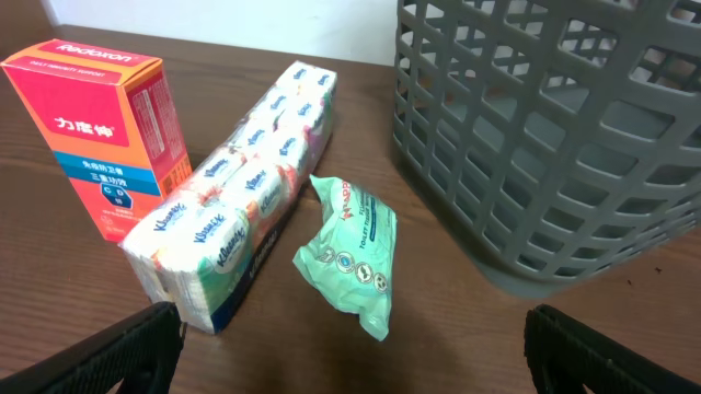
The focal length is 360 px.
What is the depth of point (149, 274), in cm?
20.1
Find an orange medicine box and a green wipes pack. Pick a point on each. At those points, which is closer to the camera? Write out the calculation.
Orange medicine box: at (99, 130), depth ≈ 20.5 cm
Green wipes pack: at (351, 252), depth ≈ 23.3 cm
Comparison: 20.5 < 23.3
Closer to the camera: orange medicine box
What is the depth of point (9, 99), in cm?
40.8
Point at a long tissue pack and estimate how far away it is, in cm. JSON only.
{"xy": [237, 219], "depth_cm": 22.4}
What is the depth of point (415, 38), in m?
0.261
